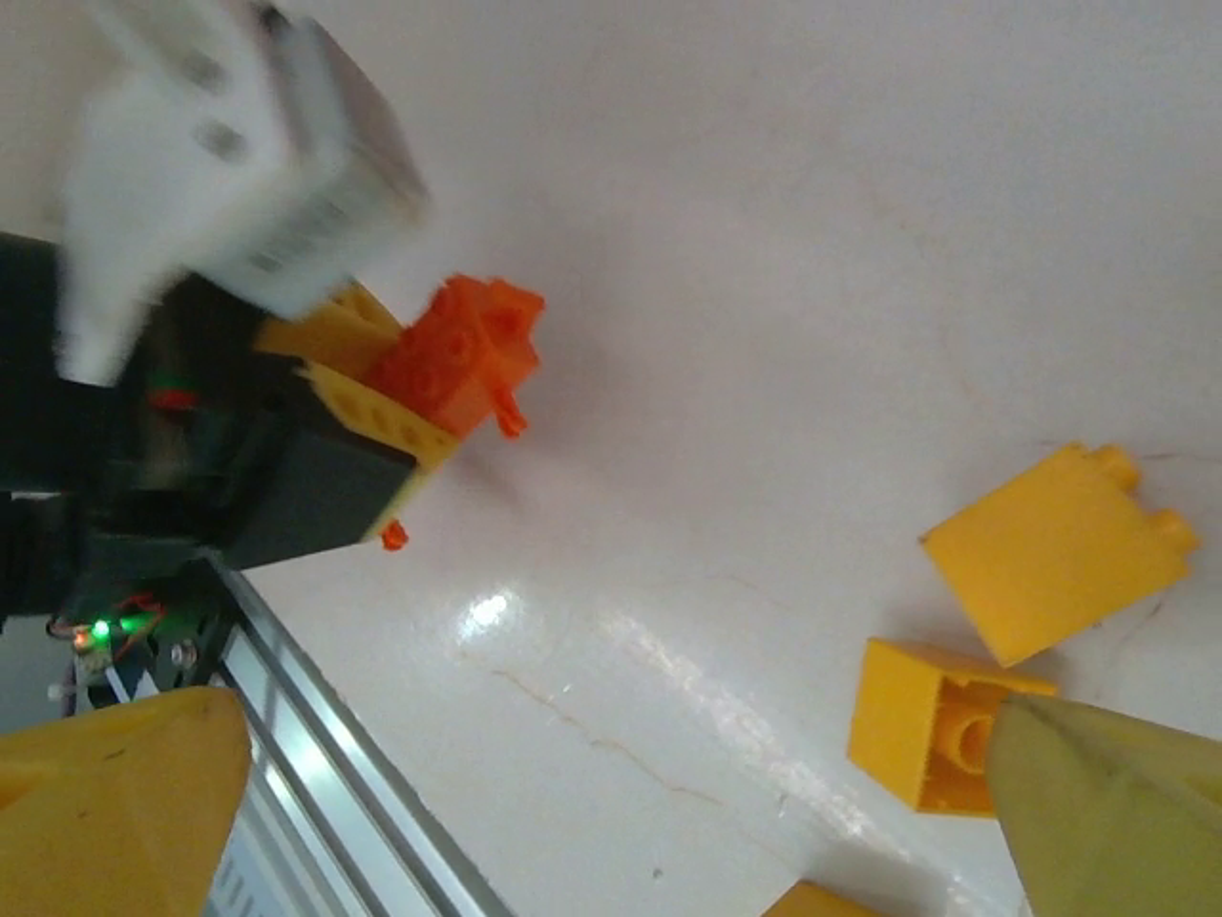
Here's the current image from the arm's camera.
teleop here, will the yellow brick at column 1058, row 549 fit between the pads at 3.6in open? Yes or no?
Yes

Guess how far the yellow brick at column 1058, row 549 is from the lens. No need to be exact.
15cm

